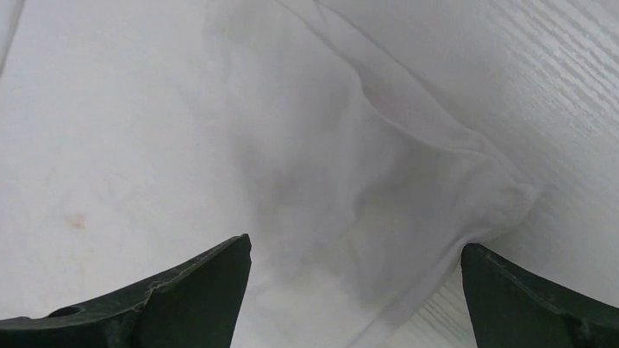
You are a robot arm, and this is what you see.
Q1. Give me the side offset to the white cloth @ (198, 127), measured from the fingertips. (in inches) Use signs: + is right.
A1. -2.8

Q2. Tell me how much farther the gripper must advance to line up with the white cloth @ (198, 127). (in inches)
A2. 2.0

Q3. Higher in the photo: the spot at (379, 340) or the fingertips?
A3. the fingertips

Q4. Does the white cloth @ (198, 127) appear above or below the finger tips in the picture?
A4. above

